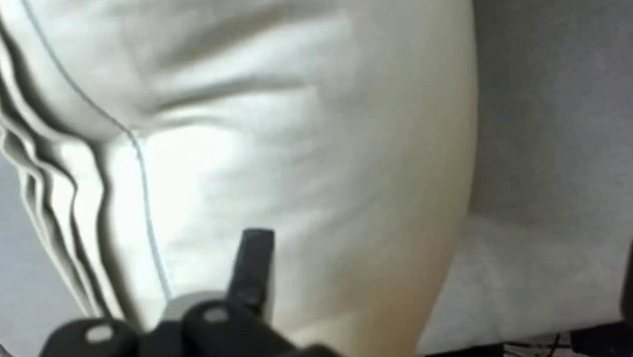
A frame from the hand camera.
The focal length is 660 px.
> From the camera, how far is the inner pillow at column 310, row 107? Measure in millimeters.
179 millimeters
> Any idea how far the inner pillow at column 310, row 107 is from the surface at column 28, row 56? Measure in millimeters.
74 millimeters
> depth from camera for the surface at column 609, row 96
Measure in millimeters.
398 millimeters
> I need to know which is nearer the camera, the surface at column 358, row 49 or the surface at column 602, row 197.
the surface at column 358, row 49
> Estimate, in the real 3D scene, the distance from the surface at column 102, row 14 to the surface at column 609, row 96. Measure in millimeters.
330 millimeters
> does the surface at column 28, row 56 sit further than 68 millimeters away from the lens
yep
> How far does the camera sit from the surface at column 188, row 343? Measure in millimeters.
109 millimeters
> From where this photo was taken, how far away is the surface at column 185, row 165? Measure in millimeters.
184 millimeters
